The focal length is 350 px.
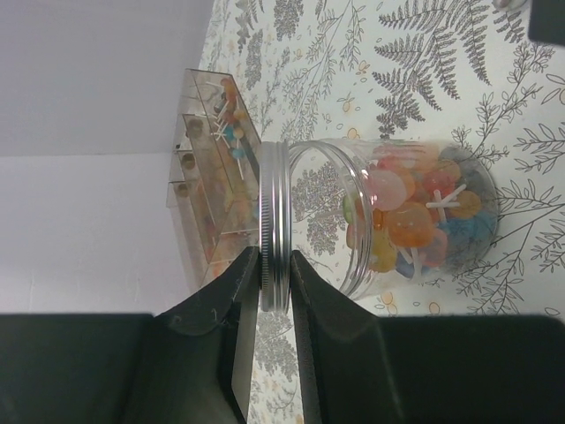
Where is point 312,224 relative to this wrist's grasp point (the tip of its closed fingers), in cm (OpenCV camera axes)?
(3.8, -0.8, 19.7)

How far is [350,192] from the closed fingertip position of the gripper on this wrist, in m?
0.04

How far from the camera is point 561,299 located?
0.534 ft

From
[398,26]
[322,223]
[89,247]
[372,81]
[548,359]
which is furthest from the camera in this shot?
[89,247]

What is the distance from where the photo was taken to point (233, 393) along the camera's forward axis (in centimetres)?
6.8

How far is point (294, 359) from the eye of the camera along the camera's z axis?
41.3 cm

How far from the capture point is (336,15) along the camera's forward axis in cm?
28.5

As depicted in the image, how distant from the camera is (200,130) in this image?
56.2 centimetres

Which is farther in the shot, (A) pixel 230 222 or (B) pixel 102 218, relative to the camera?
(B) pixel 102 218

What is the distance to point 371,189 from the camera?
0.16 metres

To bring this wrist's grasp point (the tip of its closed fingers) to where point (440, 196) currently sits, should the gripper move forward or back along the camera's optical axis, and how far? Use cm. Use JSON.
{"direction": "forward", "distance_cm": 1.9}

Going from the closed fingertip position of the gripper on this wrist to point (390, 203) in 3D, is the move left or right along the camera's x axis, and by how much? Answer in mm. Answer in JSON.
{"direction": "right", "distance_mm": 54}

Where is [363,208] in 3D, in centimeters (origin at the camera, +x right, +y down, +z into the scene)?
(4.0, -0.3, 15.6)

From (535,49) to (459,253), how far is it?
10.4 cm

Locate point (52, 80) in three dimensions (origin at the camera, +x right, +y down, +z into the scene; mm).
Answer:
(-401, -242, 616)

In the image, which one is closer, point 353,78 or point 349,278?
point 349,278

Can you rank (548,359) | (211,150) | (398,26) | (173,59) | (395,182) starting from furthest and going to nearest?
(173,59) → (211,150) → (398,26) → (395,182) → (548,359)

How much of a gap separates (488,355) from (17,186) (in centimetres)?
91.2

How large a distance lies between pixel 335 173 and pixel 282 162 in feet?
0.10

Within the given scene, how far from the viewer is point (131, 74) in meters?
0.65

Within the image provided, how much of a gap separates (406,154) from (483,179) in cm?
4.6

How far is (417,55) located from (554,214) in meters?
0.12

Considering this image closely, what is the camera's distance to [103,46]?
582 millimetres

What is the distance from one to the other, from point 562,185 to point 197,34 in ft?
2.00

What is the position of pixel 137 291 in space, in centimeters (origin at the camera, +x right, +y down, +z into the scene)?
(-29.5, 16.1, 73.5)

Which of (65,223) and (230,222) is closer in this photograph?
(230,222)

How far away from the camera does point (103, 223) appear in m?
0.77
